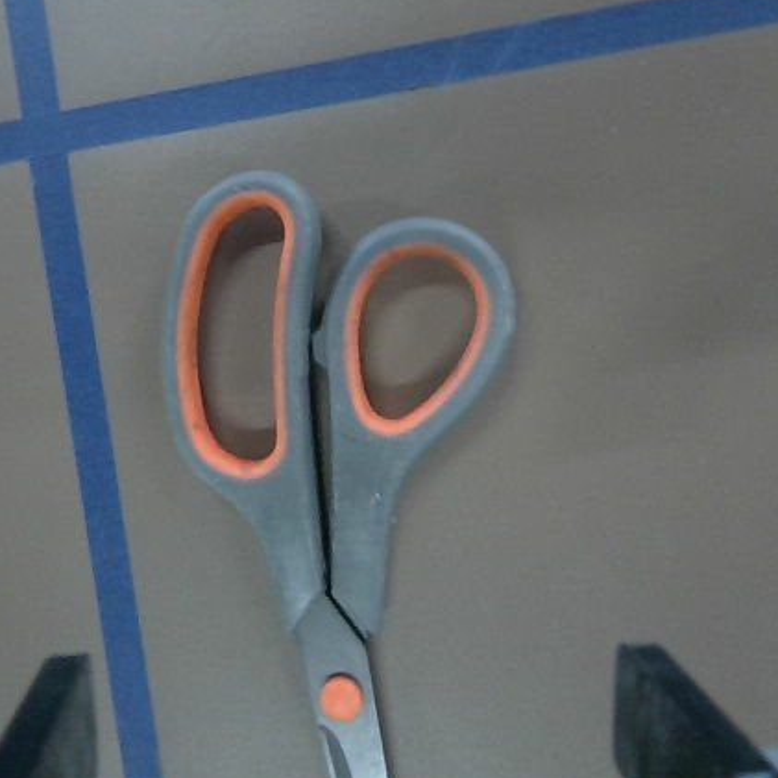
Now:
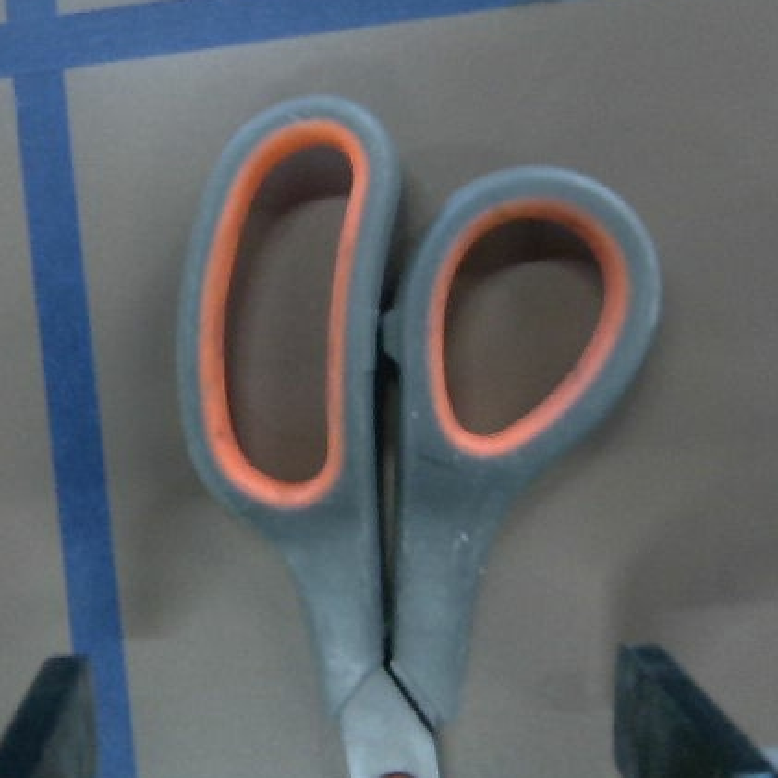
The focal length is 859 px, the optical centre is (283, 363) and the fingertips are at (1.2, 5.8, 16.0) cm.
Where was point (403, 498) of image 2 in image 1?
[333, 468]
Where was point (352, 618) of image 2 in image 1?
[299, 558]
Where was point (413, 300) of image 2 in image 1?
[332, 321]
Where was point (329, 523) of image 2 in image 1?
[279, 490]
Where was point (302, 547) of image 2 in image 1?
[259, 508]
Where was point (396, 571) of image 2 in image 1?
[330, 523]
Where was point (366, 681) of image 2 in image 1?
[313, 605]
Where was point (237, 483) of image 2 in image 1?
[210, 463]
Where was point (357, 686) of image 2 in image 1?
[306, 609]
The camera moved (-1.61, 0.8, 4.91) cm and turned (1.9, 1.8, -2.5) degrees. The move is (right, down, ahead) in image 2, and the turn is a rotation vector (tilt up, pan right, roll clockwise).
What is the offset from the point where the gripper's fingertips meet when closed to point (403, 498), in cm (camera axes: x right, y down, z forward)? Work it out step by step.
Match in image 1: (333, 468)
Lens distortion: small
With the camera's turn undone = (333, 468) rotated by (-1.9, -1.8, 2.5) degrees = (301, 498)
Shift in x = 301 - 403 = -102 px
Pixels from centre = 301 - 283 = 18 px
Depth = (focal length * move right - pixels from centre * move ahead) / shift = (859 * (-1.61) - 18 * 4.91) / (-102) = (-1382.99 - 88.38) / (-102) = -1471.37 / (-102) = 14.4 cm
Right of the camera = (x - centre x) * depth / focal length = (403 - 283) * 14.4 / 859 = 2.0 cm
Down from the camera = (y - centre y) * depth / focal length = (498 - 363) * 14.4 / 859 = 2.3 cm
Offset = (right, down, depth) - fingertips = (2.0, 2.3, 14.4) - (1.2, 5.8, 16.0) = (0.8, -3.5, -1.6) cm
Is that point where the fingertips would close? no
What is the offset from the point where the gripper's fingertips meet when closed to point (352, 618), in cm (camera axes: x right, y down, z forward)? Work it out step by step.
Match in image 1: (299, 558)
Lens distortion: small
With the camera's turn undone = (299, 558) rotated by (-1.9, -1.8, 2.5) degrees = (263, 588)
Shift in x = 263 - 352 = -89 px
Pixels from centre = 263 - 283 = -20 px
Depth = (focal length * move right - pixels from centre * move ahead) / shift = (859 * (-1.61) - (-20) * 4.91) / (-89) = (-1382.99 - (-98.2)) / (-89) = -1284.79 / (-89) = 14.4 cm
Right of the camera = (x - centre x) * depth / focal length = (352 - 283) * 14.4 / 859 = 1.2 cm
Down from the camera = (y - centre y) * depth / focal length = (618 - 363) * 14.4 / 859 = 4.3 cm
Offset = (right, down, depth) - fingertips = (1.2, 4.3, 14.4) - (1.2, 5.8, 16.0) = (0.0, -1.5, -1.6) cm
Is that point where the fingertips would close? maybe
